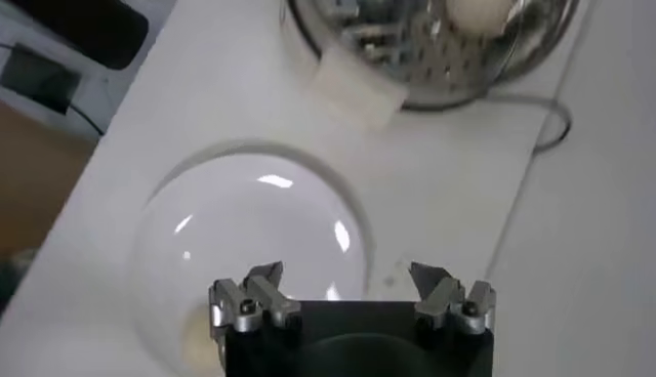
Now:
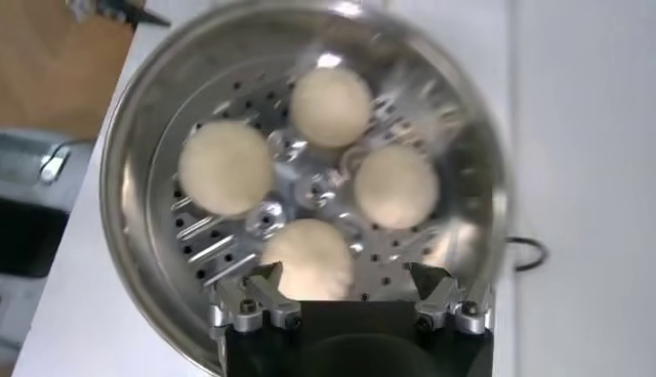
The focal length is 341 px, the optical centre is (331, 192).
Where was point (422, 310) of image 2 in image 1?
on the gripper
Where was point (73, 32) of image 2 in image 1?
out of view
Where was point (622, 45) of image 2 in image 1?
out of view
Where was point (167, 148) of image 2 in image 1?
out of view
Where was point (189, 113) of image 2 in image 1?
out of view
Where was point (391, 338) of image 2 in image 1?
on the gripper
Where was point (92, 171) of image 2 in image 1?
out of view
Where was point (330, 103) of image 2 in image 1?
out of view
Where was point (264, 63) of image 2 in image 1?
out of view
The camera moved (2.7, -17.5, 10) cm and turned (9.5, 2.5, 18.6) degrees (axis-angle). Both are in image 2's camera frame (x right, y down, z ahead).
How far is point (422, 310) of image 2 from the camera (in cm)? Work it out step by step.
Match in image 1: it moves with the camera, so can't triangulate
Depth: about 15.1 cm
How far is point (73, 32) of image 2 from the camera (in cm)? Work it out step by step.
Match in image 1: out of view, so can't triangulate
Depth: about 123.6 cm
